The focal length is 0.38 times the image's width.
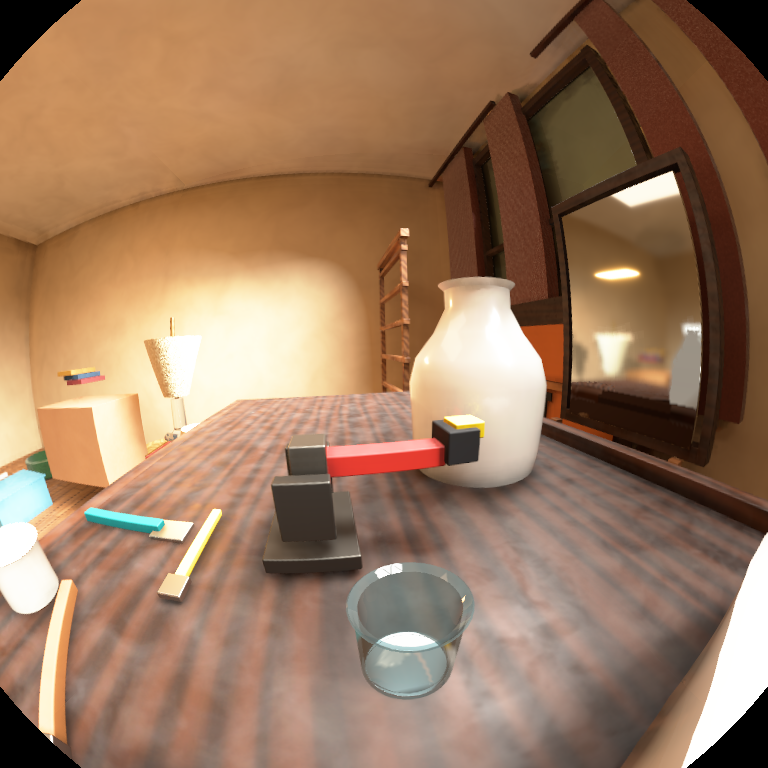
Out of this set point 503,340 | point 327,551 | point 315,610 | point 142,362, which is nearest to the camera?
point 315,610

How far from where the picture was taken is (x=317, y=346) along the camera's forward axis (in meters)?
2.517

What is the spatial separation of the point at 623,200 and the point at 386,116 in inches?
74.37

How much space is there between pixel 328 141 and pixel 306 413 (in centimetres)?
227.6

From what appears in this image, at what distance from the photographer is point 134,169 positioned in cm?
141.3

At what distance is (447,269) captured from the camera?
2.646 metres

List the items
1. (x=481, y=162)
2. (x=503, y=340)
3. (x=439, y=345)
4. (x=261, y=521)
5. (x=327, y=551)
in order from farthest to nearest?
(x=481, y=162) > (x=439, y=345) > (x=503, y=340) > (x=261, y=521) > (x=327, y=551)

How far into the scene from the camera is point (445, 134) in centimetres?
172.4

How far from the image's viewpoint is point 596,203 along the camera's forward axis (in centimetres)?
60.1

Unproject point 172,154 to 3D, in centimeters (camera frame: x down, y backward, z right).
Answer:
(-190.3, -145.3, -175.4)

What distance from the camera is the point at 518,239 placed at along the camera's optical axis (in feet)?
4.569

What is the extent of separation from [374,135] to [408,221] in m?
0.920

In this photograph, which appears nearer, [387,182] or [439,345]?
[439,345]

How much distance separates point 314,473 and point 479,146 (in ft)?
9.084

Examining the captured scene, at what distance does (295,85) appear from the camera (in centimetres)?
111.1

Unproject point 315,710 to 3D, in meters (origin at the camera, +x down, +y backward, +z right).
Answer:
(0.192, -0.092, -0.040)

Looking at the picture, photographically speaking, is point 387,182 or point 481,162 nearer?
point 481,162

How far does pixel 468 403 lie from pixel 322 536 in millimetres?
242

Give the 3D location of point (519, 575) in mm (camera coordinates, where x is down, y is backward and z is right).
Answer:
(173, -208, 123)

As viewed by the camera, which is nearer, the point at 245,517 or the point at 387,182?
the point at 245,517

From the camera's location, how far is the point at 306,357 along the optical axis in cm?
251.1

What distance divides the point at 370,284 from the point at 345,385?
3.062 feet

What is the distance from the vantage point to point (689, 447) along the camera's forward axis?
404 mm
